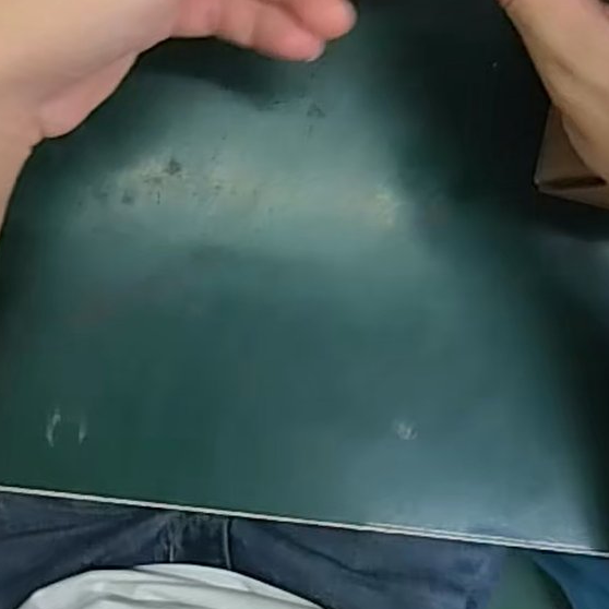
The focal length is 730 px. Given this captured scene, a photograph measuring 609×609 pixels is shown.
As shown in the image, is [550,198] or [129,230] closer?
[129,230]

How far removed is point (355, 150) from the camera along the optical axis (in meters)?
0.28

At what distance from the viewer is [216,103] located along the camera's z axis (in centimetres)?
27.9

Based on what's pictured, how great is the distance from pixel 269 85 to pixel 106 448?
0.504ft

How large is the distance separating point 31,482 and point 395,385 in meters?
0.14

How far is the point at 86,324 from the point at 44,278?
24 millimetres

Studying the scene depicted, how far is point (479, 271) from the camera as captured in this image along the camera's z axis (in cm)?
29.7

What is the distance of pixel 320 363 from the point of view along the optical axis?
289 mm

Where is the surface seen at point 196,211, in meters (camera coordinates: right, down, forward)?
(-0.042, -0.036, 0.277)

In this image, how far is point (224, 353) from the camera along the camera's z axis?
28.2 centimetres

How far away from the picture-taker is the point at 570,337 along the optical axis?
1.011 ft

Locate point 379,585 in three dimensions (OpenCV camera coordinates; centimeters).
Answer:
(4.2, 16.5, 45.5)

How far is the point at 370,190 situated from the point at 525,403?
0.11 metres

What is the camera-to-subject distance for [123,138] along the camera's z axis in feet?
0.90

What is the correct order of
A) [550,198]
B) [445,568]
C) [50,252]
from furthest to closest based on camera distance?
[445,568] → [550,198] → [50,252]

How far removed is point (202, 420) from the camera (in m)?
0.28

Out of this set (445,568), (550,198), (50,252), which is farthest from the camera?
(445,568)

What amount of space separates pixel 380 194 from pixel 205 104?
0.08 m

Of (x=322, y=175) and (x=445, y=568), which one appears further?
(x=445, y=568)

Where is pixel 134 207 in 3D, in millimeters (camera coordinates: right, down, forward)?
(-65, -37, 273)

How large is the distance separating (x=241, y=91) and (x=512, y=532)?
0.20 m

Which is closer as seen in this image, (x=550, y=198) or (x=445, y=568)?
(x=550, y=198)

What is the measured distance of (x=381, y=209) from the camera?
0.29 meters
